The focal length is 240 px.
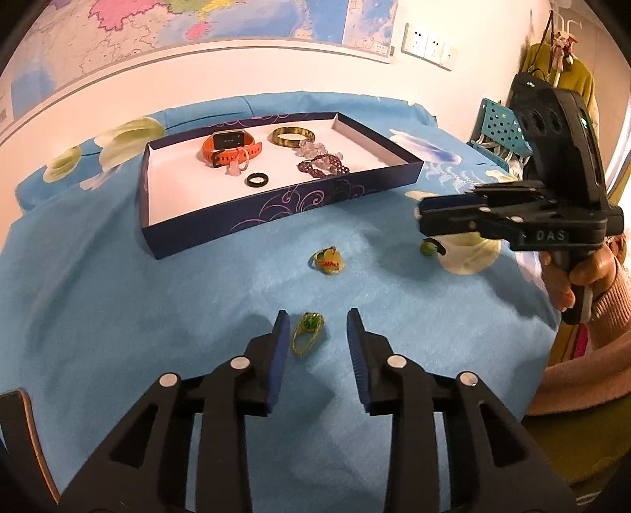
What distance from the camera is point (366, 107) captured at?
0.46 metres

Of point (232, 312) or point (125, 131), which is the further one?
point (125, 131)

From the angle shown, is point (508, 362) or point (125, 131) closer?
point (508, 362)

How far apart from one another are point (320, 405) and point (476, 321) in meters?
0.13

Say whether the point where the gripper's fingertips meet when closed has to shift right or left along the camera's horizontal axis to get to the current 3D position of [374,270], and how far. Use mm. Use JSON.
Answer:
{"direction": "right", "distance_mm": 43}

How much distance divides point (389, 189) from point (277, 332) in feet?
0.71

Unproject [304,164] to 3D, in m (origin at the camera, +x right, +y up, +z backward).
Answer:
(-0.014, 0.101, -0.260)

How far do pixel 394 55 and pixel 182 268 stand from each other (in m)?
0.61

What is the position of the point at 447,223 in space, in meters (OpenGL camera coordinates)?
(0.090, 0.022, -0.150)

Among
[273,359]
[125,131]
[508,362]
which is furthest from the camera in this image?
[125,131]

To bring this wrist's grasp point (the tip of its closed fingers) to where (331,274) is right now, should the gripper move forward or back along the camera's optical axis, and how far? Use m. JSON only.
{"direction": "forward", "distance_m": 0.040}

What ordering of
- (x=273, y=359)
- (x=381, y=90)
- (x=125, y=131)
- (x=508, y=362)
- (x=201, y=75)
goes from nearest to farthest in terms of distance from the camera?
1. (x=273, y=359)
2. (x=508, y=362)
3. (x=125, y=131)
4. (x=201, y=75)
5. (x=381, y=90)

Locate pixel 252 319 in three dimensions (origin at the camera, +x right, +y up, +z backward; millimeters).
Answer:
(-39, -39, -139)

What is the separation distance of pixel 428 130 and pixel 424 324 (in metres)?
0.53

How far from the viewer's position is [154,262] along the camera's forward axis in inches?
6.05

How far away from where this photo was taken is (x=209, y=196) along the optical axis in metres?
0.21

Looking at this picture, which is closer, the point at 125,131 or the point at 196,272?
the point at 196,272

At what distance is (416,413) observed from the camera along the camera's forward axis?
5.3 centimetres

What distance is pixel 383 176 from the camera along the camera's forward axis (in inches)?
9.26

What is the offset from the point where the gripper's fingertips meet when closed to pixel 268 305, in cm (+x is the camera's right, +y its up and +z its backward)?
(-3.0, 0.3, -1.7)

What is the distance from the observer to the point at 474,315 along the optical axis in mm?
159

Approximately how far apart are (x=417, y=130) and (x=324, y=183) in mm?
410

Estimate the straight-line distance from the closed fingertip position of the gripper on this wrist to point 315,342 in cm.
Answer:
1.7

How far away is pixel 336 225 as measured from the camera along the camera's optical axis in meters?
0.20

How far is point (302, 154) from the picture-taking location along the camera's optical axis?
282 millimetres

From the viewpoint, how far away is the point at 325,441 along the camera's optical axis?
96 millimetres

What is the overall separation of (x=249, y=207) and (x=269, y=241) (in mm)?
30
